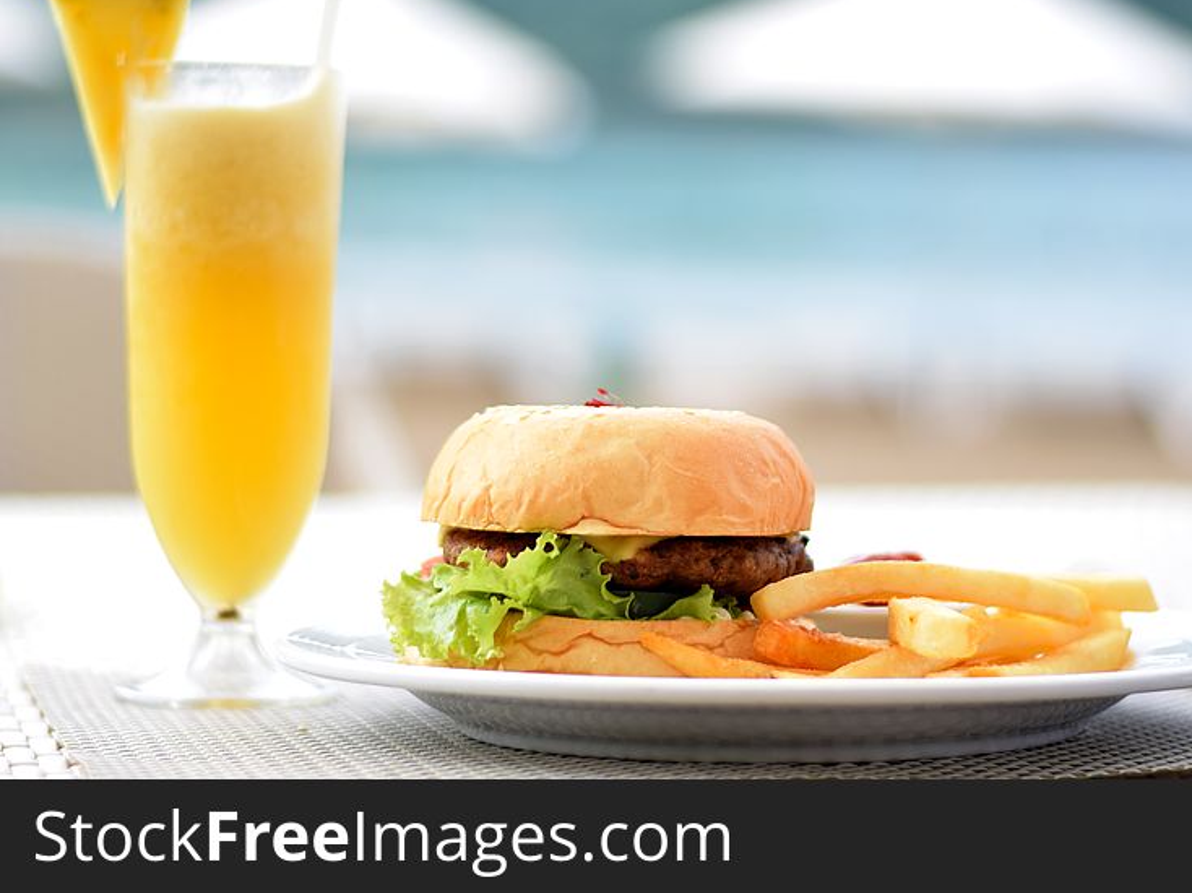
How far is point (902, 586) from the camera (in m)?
0.831
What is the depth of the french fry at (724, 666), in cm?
82.3
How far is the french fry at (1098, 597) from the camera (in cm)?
85.8
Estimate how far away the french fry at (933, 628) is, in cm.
81.0
